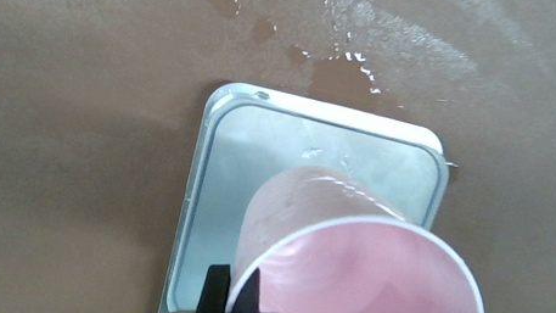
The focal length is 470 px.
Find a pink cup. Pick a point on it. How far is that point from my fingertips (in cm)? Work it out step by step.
Where the fingertips would meet: at (233, 311), depth ≈ 16.4 cm
Pink cup: at (347, 267), depth ≈ 21.4 cm
Ahead = object depth - fingertip depth = 21.4 - 16.4 = 5.0 cm
Right of the fingertips ≈ 4.9 cm
Down from the fingertips ≈ -0.1 cm
Total distance = √(ahead² + right² + down²) = √(5.0² + 4.9² + (-0.1)²) = 7.0 cm
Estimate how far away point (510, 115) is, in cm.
30.4
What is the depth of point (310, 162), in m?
0.260
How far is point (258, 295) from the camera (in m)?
0.144
